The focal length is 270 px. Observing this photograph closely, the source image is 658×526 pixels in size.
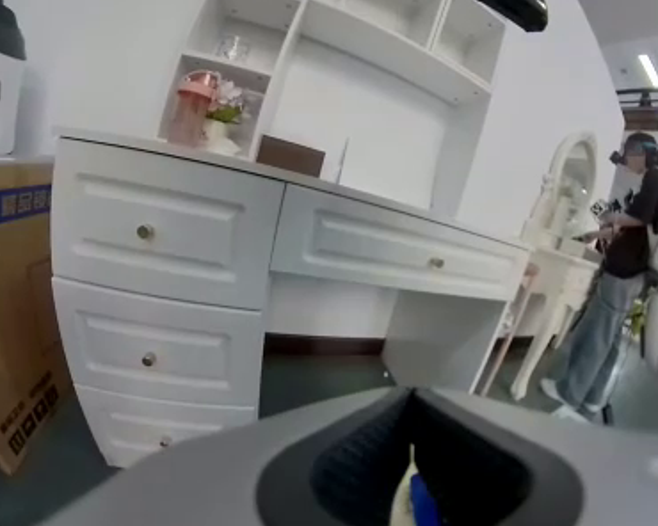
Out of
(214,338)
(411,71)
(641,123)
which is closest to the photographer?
(214,338)

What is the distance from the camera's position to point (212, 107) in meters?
0.626

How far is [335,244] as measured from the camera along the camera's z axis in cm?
46.0

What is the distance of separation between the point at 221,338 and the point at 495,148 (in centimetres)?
135.4

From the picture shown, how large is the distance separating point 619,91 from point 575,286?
488.5 cm

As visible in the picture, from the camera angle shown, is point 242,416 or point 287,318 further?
point 287,318

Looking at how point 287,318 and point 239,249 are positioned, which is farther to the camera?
point 287,318

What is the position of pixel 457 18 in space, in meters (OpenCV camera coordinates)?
(0.455, -1.015, 0.760)

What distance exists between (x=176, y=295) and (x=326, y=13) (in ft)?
2.803

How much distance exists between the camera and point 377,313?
124.6cm

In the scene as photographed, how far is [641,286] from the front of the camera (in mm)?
651

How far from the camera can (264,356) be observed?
1.173 meters

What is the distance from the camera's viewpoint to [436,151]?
1.037 meters

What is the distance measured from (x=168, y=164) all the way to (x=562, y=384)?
68.38 inches

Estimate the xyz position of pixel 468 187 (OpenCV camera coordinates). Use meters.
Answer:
(0.503, -0.284, 0.864)

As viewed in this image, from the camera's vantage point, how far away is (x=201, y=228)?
415mm

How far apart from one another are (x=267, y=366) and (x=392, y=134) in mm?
1084

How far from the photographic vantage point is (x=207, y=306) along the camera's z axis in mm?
453

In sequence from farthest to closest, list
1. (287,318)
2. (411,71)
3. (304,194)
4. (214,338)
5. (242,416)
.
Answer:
(287,318), (411,71), (242,416), (214,338), (304,194)

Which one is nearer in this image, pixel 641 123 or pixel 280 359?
pixel 280 359

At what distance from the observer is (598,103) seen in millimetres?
1081

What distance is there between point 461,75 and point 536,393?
5.186 ft

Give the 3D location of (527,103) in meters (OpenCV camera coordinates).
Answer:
(0.999, -0.867, 1.014)
